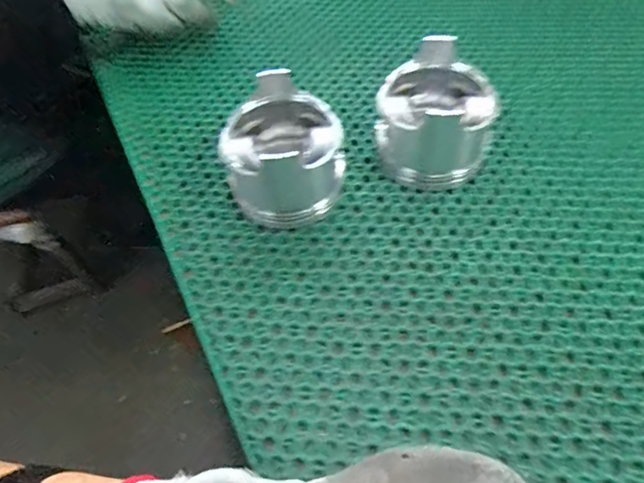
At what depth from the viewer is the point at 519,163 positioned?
38.9 cm

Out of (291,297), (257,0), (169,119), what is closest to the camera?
(291,297)

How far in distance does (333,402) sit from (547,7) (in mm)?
484

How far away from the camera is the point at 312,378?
0.991 ft

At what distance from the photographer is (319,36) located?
0.514 metres

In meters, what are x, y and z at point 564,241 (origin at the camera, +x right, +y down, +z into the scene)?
(0.175, 0.000, 0.344)

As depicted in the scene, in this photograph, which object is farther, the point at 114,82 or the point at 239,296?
the point at 114,82

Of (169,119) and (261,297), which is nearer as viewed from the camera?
(261,297)

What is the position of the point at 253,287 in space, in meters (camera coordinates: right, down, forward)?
(-0.049, 0.033, 0.342)

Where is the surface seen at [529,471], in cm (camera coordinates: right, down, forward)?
(11.4, 12.6, 26.2)

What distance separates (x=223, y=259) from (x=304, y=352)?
0.317 feet

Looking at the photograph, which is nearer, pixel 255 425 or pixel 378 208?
pixel 255 425

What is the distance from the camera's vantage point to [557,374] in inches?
11.45

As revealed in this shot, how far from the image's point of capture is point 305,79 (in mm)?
470

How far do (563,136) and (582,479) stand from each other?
0.881ft

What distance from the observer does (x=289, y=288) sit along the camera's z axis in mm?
341

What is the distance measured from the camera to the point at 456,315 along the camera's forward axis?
0.318 meters

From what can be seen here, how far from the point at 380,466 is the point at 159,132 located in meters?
0.356

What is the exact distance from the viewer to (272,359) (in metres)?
0.310

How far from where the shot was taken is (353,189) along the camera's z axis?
0.385m

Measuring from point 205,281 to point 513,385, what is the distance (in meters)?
0.216

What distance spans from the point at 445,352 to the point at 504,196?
140mm

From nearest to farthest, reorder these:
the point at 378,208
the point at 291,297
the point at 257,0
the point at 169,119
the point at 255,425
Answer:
the point at 255,425 < the point at 291,297 < the point at 378,208 < the point at 169,119 < the point at 257,0
